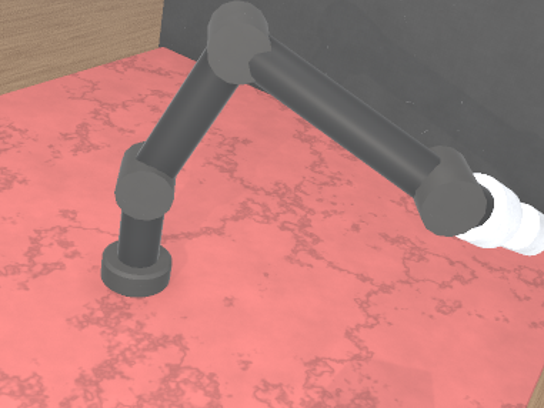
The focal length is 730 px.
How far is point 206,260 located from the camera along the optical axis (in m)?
0.98

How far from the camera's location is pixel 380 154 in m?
0.71

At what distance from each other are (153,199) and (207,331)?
0.17 meters

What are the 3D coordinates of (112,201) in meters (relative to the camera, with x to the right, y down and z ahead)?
(-0.227, -0.003, 1.053)

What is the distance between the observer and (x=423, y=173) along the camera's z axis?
704 mm

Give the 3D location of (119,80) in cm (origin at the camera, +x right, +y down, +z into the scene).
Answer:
(-28.7, -23.2, 140.2)

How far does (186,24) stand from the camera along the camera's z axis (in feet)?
5.05

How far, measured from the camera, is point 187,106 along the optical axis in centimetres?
77.6

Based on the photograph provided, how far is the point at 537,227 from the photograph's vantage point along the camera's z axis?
2.581 ft

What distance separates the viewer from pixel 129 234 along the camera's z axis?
859 millimetres

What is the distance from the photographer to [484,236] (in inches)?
30.05

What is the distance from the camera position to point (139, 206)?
0.82m

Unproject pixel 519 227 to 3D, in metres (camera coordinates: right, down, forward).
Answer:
(0.272, 0.026, 0.793)
